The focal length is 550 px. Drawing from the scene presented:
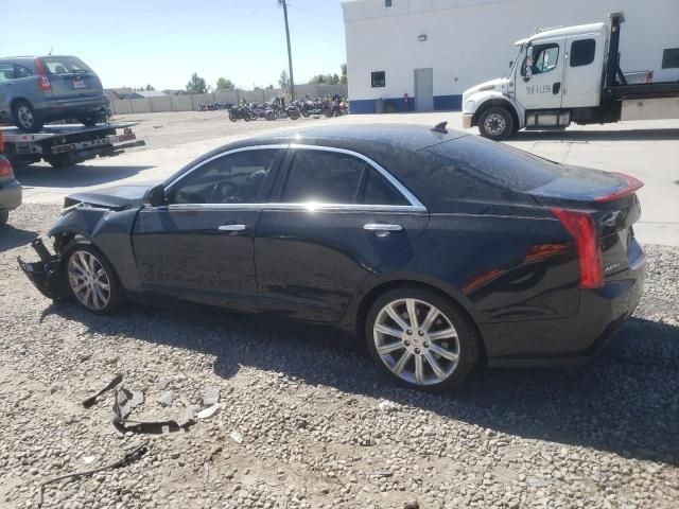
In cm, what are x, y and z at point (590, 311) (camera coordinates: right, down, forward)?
(131, 30, 284)

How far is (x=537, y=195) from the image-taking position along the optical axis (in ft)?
9.89

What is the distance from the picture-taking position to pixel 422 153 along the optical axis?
3.43 metres

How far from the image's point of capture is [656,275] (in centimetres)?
486

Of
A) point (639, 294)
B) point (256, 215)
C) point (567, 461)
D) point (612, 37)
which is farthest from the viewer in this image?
point (612, 37)

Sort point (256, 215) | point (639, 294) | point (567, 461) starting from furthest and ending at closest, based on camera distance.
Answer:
1. point (256, 215)
2. point (639, 294)
3. point (567, 461)

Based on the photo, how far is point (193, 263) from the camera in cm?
407

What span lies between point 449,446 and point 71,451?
206cm

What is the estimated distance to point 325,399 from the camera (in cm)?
336

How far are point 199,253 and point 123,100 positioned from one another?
2714 inches

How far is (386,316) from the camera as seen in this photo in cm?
332

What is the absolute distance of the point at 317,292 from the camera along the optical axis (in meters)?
3.55

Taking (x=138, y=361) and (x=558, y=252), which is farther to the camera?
(x=138, y=361)

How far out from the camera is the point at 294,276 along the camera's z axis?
11.9 ft

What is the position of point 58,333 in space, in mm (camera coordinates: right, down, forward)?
(-2341, 659, 4547)

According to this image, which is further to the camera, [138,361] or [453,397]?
[138,361]

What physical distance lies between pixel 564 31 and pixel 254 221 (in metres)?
14.2

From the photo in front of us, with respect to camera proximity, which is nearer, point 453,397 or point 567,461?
point 567,461

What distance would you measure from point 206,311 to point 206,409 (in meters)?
1.01

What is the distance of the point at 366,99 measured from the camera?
1304 inches

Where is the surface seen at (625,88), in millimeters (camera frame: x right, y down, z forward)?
(7647, -4441, 14578)

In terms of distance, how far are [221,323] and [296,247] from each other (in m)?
1.34

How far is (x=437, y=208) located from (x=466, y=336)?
29.4 inches
